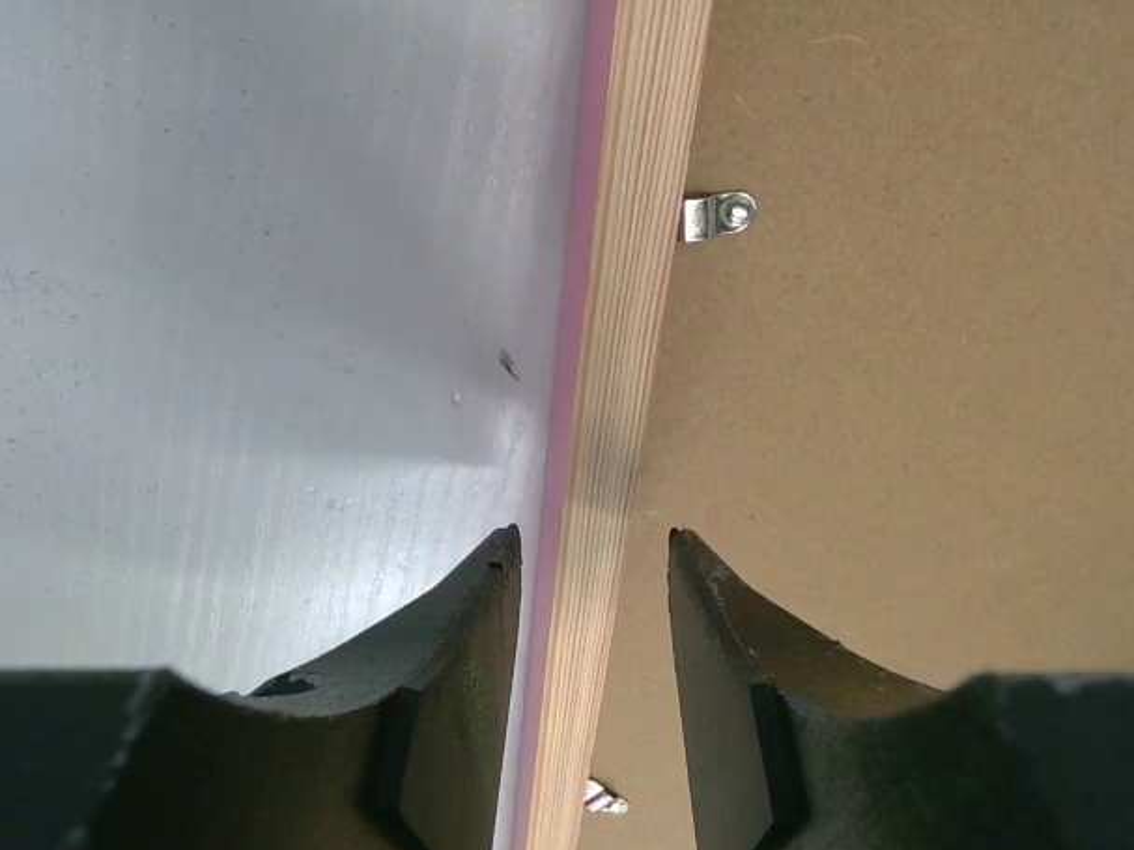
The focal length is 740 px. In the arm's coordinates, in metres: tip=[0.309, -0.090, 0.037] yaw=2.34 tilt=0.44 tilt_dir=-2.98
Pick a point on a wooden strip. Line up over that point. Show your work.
Wooden strip: at (658, 32)
Where the gripper would land: (567, 490)
Offset right in the image ≈ 0.017 m
Offset up in the image ≈ 0.091 m
Image right, in the arm's axes = (cos(yaw), sin(yaw)) = (cos(2.34), sin(2.34)) = (-0.696, 0.718)
Image up, in the arm's axes = (-sin(yaw), cos(yaw)) = (-0.718, -0.696)
Move = offset right × image right + offset up × image up = 0.017 × (-0.696, 0.718) + 0.091 × (-0.718, -0.696) = (-0.077, -0.051) m
Goal = tip + move = (0.309, -0.090) + (-0.077, -0.051) = (0.232, -0.141) m
Length of the move = √((-0.077)² + (-0.051)²) = 0.092 m
Lined up before moving (within 0.02 m)? 0.092 ≥ 0.02, so no
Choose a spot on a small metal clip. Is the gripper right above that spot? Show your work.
Small metal clip: at (712, 215)
Where the gripper would land: (567, 490)
Offset right in the image ≈ 0.029 m
Offset up in the image ≈ 0.059 m
Image right, in the arm's axes = (cos(yaw), sin(yaw)) = (cos(2.34), sin(2.34)) = (-0.696, 0.718)
Image up, in the arm's axes = (-sin(yaw), cos(yaw)) = (-0.718, -0.696)
Move = offset right × image right + offset up × image up = 0.029 × (-0.696, 0.718) + 0.059 × (-0.718, -0.696) = (-0.063, -0.020) m
Goal = tip + move = (0.309, -0.090) + (-0.063, -0.020) = (0.246, -0.110) m
Length of the move = √((-0.063)² + (-0.020)²) = 0.066 m
Lined up (within 0.02 m)? 0.066 ≥ 0.02, so no
